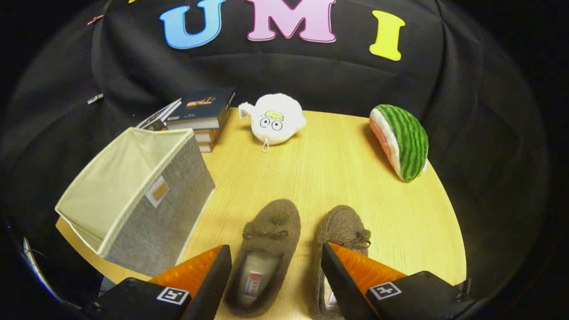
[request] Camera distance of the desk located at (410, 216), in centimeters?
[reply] roughly 33.1 centimeters
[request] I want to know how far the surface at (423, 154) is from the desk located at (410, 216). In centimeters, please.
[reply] roughly 18.4 centimeters
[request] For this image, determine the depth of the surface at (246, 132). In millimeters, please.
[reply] roughly 604 millimeters
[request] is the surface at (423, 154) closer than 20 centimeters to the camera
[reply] no
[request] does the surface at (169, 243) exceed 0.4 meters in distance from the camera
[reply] no
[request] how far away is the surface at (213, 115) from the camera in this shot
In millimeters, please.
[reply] roughly 455 millimeters
